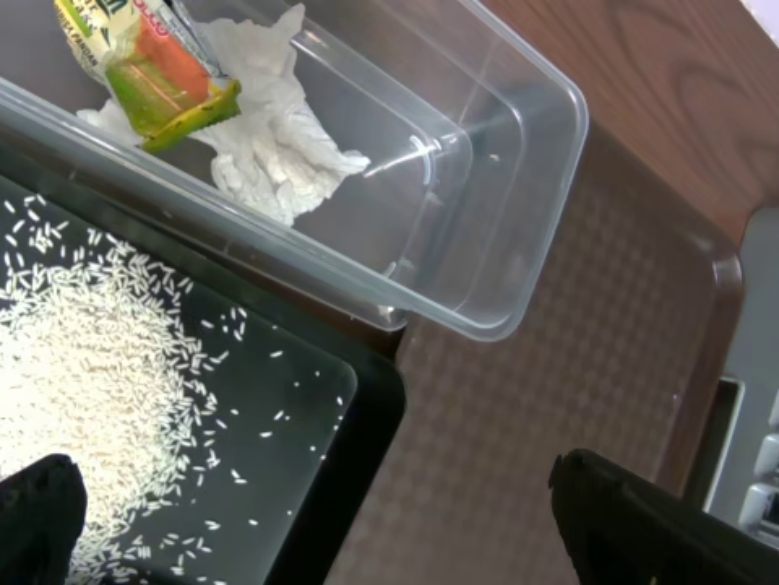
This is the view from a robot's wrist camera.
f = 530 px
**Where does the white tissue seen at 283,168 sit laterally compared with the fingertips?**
1.5 centimetres left

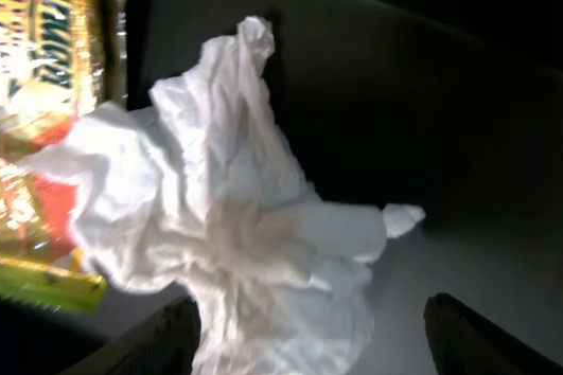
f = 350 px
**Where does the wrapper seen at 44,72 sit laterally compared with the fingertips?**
8.3 centimetres left

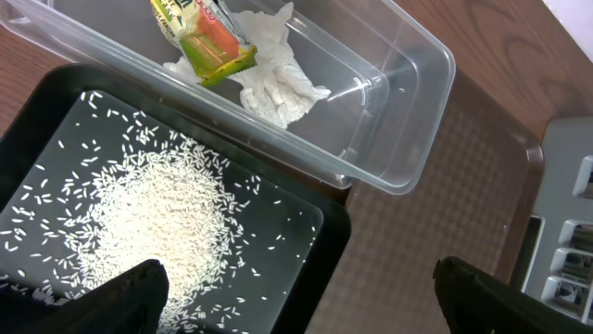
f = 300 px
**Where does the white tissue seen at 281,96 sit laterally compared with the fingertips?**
1.5 centimetres left

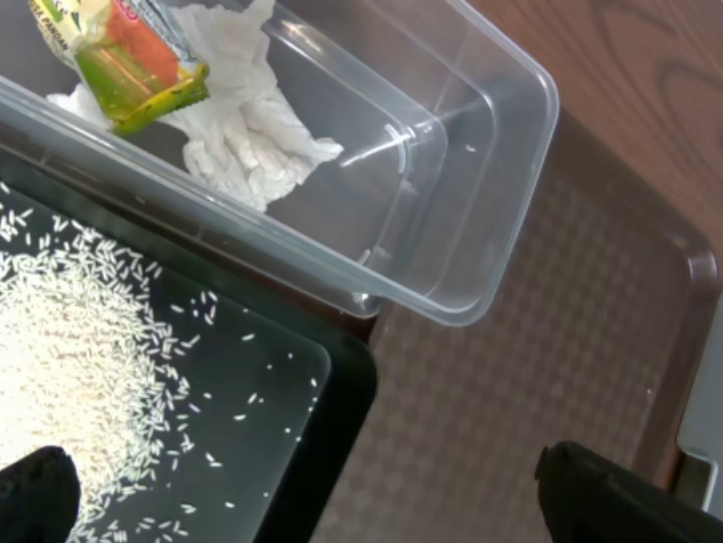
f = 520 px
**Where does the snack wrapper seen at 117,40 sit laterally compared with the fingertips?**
8.1 centimetres left

